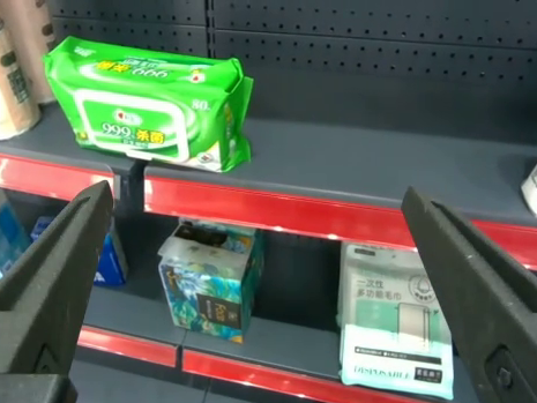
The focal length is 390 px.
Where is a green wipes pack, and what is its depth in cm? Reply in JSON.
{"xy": [151, 98], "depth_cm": 34.9}
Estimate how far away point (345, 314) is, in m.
0.653
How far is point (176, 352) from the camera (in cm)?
68.1
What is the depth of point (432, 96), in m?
0.529
